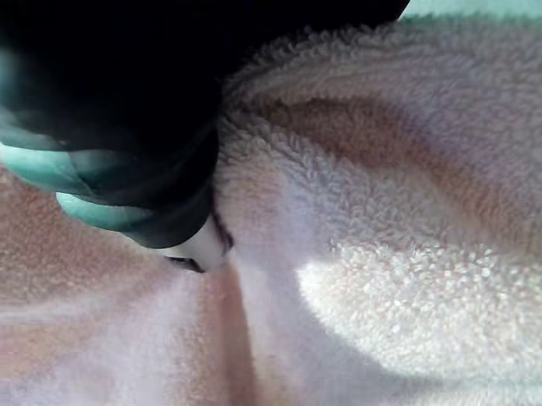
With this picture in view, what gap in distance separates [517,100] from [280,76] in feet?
0.253

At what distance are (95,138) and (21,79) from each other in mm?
12

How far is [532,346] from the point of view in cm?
6.1

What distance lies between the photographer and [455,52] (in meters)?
0.062

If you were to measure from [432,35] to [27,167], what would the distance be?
94 millimetres

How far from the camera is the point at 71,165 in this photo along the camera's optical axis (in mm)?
48

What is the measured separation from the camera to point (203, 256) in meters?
0.083

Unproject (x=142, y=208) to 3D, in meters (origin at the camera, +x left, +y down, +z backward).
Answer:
(0.029, -0.001, -0.061)

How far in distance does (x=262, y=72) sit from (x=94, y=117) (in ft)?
0.124

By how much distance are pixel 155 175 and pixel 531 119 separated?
3.89 inches

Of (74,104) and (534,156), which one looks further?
(534,156)

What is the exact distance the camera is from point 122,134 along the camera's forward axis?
0.147ft

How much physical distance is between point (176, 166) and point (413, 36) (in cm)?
6.7

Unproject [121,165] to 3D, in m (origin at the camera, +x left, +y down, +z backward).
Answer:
(0.028, -0.010, -0.051)

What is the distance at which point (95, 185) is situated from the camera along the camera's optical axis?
0.171 ft

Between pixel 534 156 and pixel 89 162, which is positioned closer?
pixel 89 162

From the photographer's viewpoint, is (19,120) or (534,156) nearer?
(19,120)

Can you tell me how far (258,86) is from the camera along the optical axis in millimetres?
62

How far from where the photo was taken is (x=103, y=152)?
0.048 metres

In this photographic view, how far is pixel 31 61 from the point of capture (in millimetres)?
37

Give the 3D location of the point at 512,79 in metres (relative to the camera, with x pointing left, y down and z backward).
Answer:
(-0.066, -0.036, -0.065)
